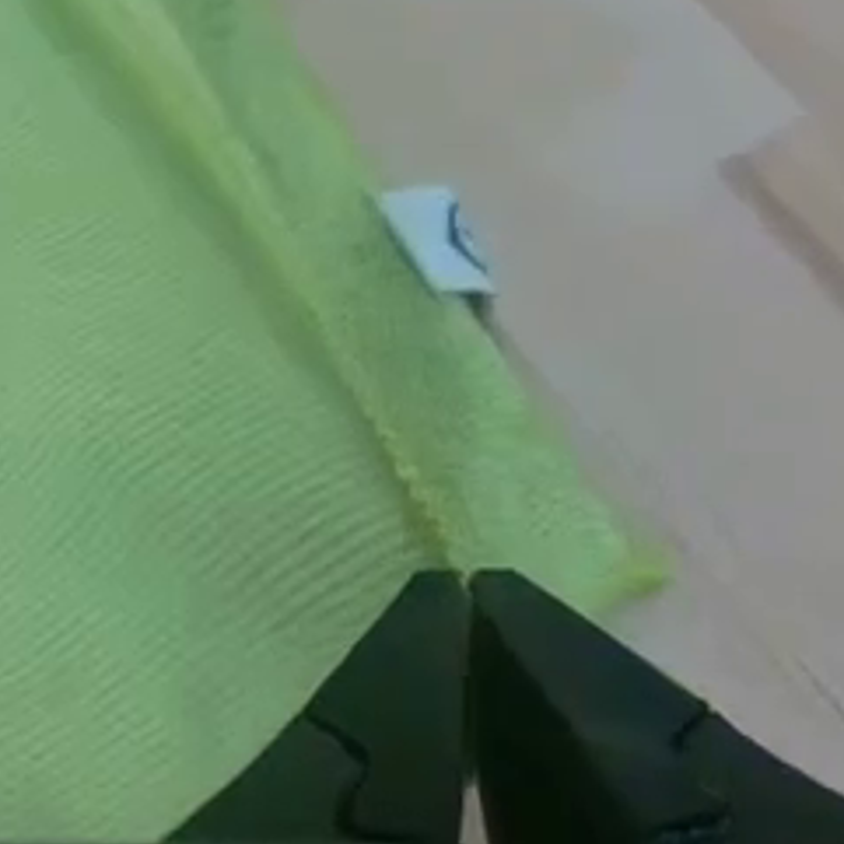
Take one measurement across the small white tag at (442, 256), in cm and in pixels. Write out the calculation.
Real size ≈ 2.0 cm
Endpoints: (412, 188), (459, 294)
Size in pixels = √((459 − 412)² + (294 − 188)²) = 116 px
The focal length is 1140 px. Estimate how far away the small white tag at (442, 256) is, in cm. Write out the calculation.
Distance from the camera = focal length × real size ÷ size in pixels = 1140 × 2.0 ÷ 116 = 19.7 cm
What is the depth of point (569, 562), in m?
0.172
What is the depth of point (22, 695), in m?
0.166
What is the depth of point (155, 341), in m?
0.181
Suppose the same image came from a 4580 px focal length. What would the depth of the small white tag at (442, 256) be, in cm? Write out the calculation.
Distance from the camera = focal length × real size ÷ size in pixels = 4580 × 2.0 ÷ 116 = 79.0 cm
